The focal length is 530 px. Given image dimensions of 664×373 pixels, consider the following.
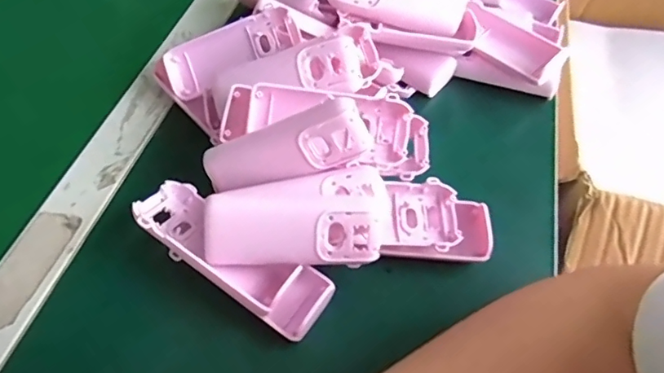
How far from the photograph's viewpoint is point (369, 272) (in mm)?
355

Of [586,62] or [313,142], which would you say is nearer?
[313,142]

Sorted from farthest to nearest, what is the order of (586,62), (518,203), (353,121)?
1. (586,62)
2. (518,203)
3. (353,121)

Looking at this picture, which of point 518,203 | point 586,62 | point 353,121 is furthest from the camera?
point 586,62

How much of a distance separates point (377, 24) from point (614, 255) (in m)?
0.249

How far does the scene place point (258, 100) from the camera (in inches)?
13.56

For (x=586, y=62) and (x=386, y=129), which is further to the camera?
(x=586, y=62)

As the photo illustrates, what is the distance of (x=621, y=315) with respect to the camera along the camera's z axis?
0.879 feet

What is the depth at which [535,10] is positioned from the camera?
0.519 metres

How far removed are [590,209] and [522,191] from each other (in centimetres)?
5.7

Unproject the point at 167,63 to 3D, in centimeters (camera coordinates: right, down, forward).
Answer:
(-12.9, -9.6, 39.9)

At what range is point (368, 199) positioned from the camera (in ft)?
1.065

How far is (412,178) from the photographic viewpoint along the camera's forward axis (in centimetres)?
35.6

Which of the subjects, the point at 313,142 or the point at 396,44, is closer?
the point at 313,142

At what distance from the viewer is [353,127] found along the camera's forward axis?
0.317m

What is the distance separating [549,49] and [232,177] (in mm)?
279

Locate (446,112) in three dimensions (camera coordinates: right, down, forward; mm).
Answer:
(93, -62, 442)

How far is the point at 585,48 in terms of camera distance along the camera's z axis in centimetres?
74.3

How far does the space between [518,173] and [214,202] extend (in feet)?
0.785

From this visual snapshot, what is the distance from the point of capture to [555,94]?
1.461ft

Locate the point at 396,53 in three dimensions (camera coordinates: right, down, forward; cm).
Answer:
(5.1, -10.9, 43.0)

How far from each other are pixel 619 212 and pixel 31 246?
417 mm

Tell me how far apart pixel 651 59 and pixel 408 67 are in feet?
1.560
